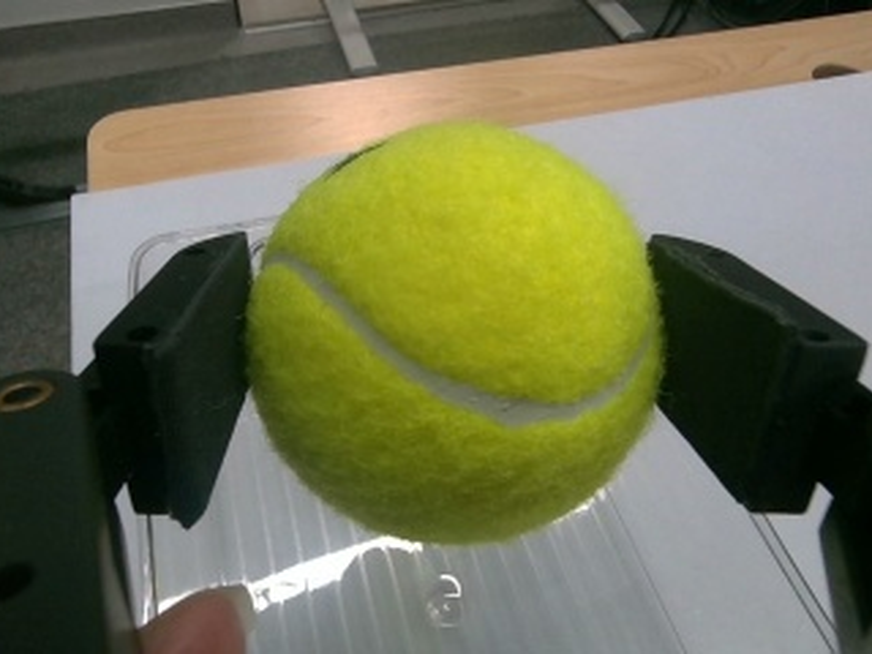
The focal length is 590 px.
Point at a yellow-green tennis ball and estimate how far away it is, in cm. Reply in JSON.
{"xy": [453, 331], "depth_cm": 8.1}
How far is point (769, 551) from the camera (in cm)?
22.7
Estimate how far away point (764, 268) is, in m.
0.31
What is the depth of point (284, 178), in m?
0.34
